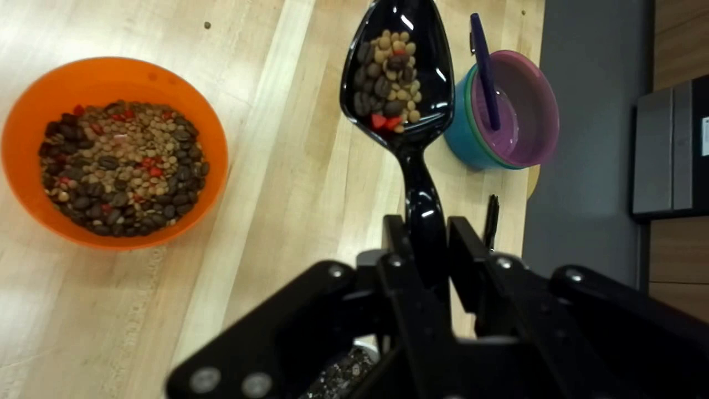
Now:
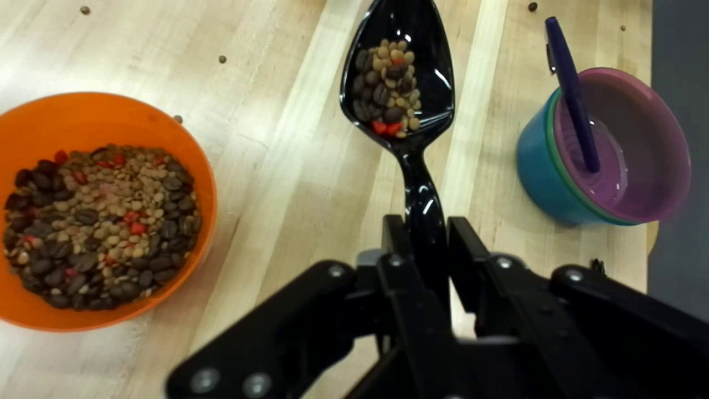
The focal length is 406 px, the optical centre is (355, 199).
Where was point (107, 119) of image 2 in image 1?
[123, 79]
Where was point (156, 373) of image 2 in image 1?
[175, 284]
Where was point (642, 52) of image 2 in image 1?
[535, 34]
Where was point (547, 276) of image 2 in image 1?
[460, 208]
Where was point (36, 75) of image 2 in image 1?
[39, 33]
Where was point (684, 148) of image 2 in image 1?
[557, 114]
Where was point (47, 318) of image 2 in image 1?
[103, 241]
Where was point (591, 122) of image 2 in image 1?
[497, 92]
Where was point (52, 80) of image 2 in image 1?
[55, 38]
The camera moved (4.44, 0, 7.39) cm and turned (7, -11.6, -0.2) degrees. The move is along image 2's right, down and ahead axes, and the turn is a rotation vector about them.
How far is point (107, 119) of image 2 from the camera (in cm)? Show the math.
Same point in image 1: (123, 79)
Lens distortion: small
With the camera's turn undone = (123, 79) rotated by (-7, 11.6, 0.2) degrees = (227, 139)
Shift in x = 227 − 107 = 120 px
Pixels from centre = 227 − 355 = -128 px
Depth = (focal length × move right − pixels from centre × move ahead) ÷ shift = (406 × 4.44 − (-128) × 7.39) ÷ 120 = (1802.64 − (-945.92)) ÷ 120 = 2748.56 ÷ 120 = 22.9 cm
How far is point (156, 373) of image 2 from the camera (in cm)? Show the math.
Same point in image 1: (175, 284)
Lens distortion: small
With the camera's turn undone = (175, 284) rotated by (-7, 11.6, 0.2) degrees = (262, 330)
Shift in x = 262 − 156 = 106 px
Pixels from centre = 262 − 355 = -93 px
Depth = (focal length × move right − pixels from centre × move ahead) ÷ shift = (406 × 4.44 − (-93) × 7.39) ÷ 106 = (1802.64 − (-687.27)) ÷ 106 = 2489.91 ÷ 106 = 23.5 cm
